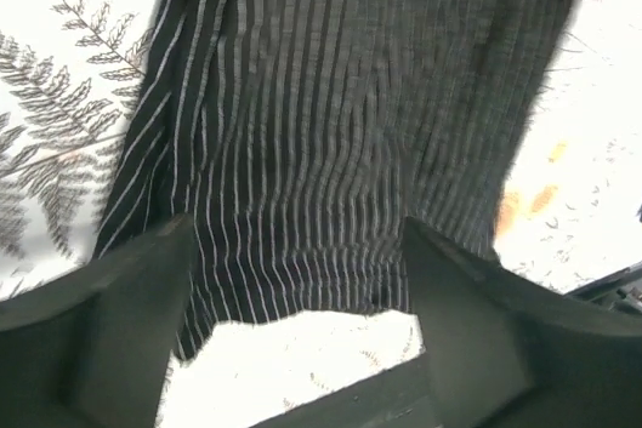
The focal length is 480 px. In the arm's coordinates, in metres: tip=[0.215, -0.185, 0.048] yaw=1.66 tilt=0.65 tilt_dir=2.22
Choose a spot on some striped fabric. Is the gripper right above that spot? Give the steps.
Striped fabric: at (361, 24)
Where the gripper would land: (261, 191)
Error right in the picture ≈ 0.036 m
Error up in the picture ≈ 0.054 m
Picture right, in the arm's axes = (cos(yaw), sin(yaw)) = (cos(1.66), sin(1.66)) = (-0.089, 0.996)
Picture up, in the arm's axes = (-sin(yaw), cos(yaw)) = (-0.996, -0.089)
Move = error right · picture right + error up · picture up = 0.036 · (-0.089, 0.996) + 0.054 · (-0.996, -0.089) = (-0.057, 0.031) m
New position = tip + move = (0.215, -0.185) + (-0.057, 0.031) = (0.158, -0.154) m
Distance to move = √((-0.057)² + 0.031²) = 0.065 m
Lined up (within 0.02 m)? 0.065 ≥ 0.02, so no
